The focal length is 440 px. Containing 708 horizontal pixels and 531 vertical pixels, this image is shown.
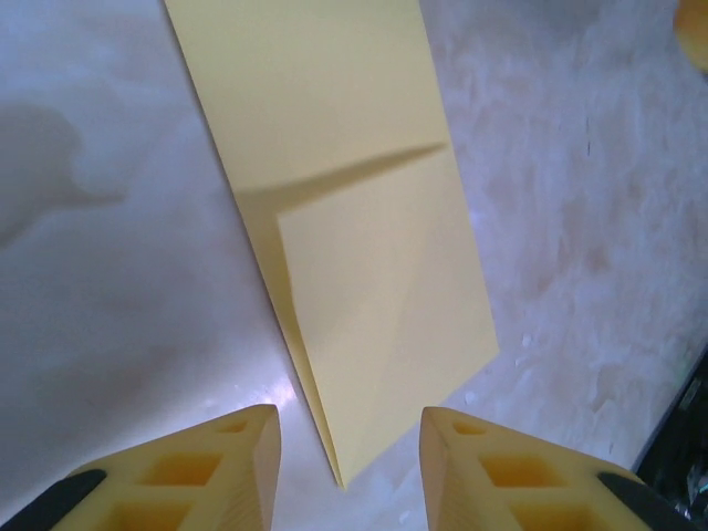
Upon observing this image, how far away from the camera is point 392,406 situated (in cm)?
16.2

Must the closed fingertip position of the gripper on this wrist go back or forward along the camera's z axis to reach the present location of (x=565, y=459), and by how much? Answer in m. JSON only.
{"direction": "back", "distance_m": 0.025}

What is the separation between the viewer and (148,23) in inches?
4.33

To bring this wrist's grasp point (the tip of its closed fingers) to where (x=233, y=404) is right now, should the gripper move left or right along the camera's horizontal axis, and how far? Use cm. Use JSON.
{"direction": "left", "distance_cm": 3.4}

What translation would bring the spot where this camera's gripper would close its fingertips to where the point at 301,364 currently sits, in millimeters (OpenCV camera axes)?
(-15, -4, 45)

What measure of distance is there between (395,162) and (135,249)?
0.310 ft

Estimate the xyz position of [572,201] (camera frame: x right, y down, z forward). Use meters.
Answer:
(0.125, -0.037, 0.239)

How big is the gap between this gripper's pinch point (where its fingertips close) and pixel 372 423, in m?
0.067

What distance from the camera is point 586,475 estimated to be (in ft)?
0.210

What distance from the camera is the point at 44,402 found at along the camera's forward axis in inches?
3.89

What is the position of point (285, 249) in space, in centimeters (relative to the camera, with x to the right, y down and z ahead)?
(-1.9, -0.6, 13.5)

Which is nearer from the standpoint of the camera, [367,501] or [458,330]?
[367,501]

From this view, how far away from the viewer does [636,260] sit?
291 mm

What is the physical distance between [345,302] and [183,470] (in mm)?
83

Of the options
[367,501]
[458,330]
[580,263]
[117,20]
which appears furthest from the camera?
[580,263]

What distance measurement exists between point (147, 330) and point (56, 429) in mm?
29

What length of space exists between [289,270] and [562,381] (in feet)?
0.589

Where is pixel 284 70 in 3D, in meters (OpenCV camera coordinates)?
(-0.019, -0.061, 0.133)

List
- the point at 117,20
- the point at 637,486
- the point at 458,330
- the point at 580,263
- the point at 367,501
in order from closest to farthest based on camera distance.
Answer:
the point at 637,486
the point at 117,20
the point at 367,501
the point at 458,330
the point at 580,263

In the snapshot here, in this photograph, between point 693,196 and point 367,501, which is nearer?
point 367,501

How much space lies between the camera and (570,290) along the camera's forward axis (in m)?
0.239

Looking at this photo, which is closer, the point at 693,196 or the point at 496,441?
the point at 496,441

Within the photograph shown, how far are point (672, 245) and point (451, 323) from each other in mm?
257

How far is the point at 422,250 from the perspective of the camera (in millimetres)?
170

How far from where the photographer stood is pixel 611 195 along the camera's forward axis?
266mm

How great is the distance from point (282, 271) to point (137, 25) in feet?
0.245

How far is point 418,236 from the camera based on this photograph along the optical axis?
0.169m
